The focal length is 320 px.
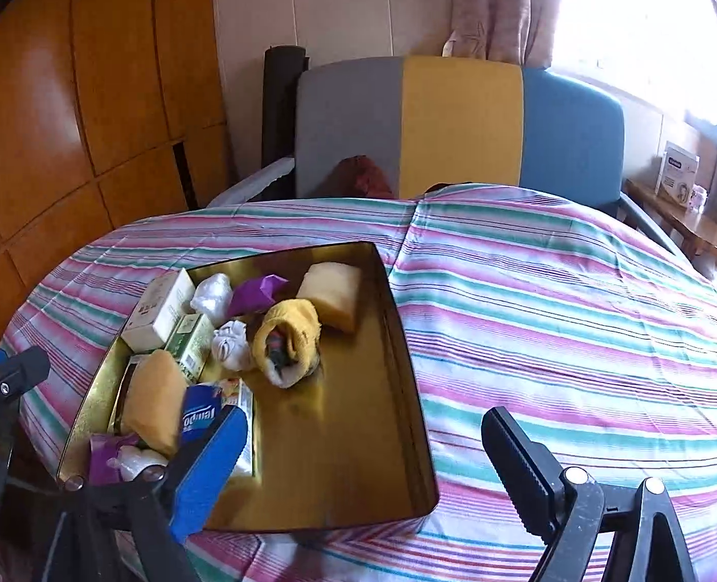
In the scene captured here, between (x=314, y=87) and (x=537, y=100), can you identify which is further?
(x=314, y=87)

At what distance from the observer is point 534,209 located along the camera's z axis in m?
0.45

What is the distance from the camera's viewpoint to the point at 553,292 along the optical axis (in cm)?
33.8

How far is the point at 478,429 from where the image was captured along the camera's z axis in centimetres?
20.4

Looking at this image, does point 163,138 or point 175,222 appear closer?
point 175,222

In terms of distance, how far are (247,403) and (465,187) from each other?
522 millimetres

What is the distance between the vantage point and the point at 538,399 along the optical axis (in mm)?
220

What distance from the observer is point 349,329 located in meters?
0.28

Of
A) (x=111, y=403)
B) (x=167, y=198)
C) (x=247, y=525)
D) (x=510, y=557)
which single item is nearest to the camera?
(x=510, y=557)

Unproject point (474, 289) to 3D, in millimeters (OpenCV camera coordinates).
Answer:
(132, -3, 342)

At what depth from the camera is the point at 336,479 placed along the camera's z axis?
18.2 centimetres

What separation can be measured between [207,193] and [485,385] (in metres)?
1.38

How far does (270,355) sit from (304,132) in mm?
998

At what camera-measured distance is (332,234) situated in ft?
1.52

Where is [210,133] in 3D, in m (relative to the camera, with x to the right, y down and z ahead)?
(-0.674, -0.735, 1.197)

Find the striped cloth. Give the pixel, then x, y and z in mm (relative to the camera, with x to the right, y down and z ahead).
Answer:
[571,320], at (242, 28, 297)

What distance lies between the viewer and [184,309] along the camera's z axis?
28.7cm

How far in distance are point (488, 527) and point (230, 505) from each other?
172 mm
